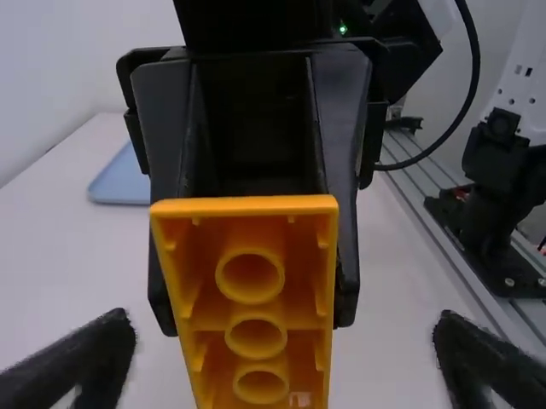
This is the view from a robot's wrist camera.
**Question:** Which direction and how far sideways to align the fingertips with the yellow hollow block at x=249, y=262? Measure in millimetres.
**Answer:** left 7

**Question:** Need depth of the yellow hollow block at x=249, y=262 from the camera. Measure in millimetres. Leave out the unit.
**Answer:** 71

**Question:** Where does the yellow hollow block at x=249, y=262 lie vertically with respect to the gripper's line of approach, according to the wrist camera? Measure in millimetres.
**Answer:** up 31

